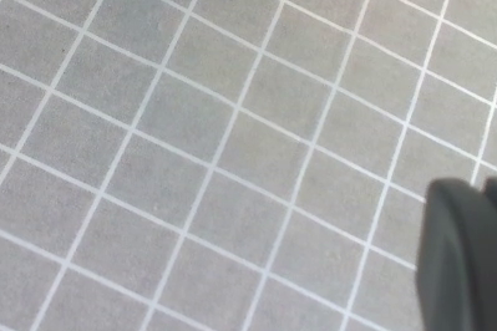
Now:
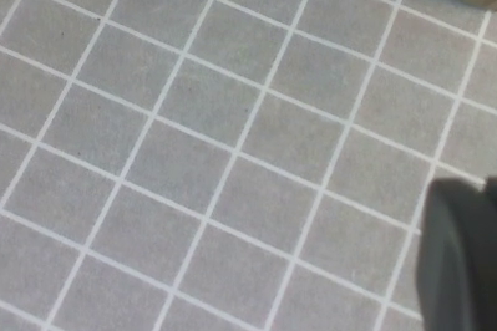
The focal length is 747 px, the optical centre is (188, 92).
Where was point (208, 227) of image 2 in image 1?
[17, 160]
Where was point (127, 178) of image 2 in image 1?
out of view
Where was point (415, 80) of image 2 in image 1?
[224, 32]
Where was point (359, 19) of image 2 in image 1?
out of view
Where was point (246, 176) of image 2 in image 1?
[58, 113]
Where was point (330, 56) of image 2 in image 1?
[148, 5]
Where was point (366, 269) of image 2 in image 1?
[168, 203]
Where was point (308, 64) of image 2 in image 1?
[126, 11]
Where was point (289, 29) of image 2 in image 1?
out of view
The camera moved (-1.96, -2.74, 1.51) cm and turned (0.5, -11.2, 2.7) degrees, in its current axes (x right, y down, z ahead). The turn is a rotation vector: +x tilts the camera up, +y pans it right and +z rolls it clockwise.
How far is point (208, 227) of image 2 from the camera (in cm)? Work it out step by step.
Same point in image 1: (17, 160)
Lens distortion: small
With the camera's turn undone = (17, 160) rotated by (-0.5, 11.2, -2.7) degrees = (169, 169)
Disparity in y = 169 - 227 = -58 px
Pixels from centre = 169 - 92 = 77 px
Depth = (focal length * move down - pixels from centre * move ahead) / disparity = (747 * (-2.74) - 77 * 1.51) / (-58) = (-2046.78 - 116.27) / (-58) = -2163.05 / (-58) = 37.3 cm
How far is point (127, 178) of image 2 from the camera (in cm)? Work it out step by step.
Same point in image 1: out of view, so can't triangulate
Estimated depth: about 38.3 cm
